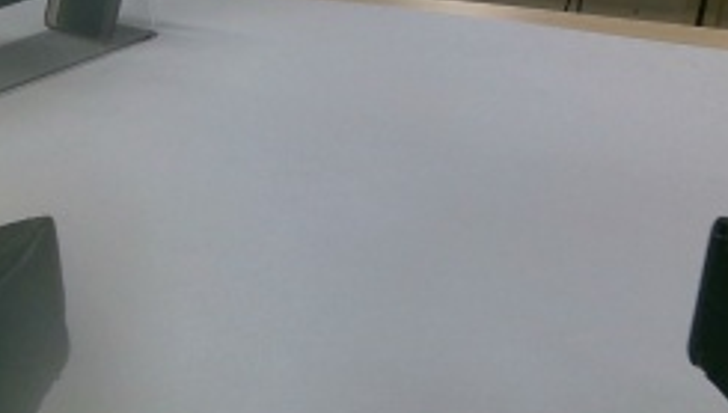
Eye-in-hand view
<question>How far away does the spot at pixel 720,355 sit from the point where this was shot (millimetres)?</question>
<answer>Approximately 91 mm.</answer>
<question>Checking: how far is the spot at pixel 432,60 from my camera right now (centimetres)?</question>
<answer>That's 40 cm.</answer>
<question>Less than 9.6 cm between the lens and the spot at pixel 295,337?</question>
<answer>no</answer>
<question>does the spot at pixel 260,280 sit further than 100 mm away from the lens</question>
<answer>yes</answer>
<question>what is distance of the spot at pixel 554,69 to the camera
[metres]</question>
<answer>Estimated at 0.38 m.</answer>
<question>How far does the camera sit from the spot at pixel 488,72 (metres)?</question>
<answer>It's about 0.38 m away.</answer>
